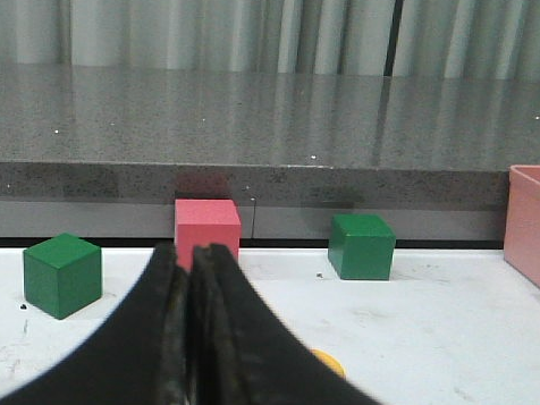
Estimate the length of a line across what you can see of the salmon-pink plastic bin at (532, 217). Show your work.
Physical span ≈ 11.6 cm
Opposite edges: (531, 166), (531, 279)
Span in the image = 279 − 166 = 113 px
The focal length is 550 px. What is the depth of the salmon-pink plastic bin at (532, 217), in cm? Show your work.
Distance from the camera = focal length × physical span / span in the image = 550 × 11.6 / 113 = 56.5 cm
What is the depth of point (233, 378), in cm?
7.3
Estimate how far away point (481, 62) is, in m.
1.240
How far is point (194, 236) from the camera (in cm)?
51.4
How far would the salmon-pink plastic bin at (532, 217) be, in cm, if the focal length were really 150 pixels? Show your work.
Distance from the camera = focal length × physical span / span in the image = 150 × 11.6 / 113 = 15.4 cm
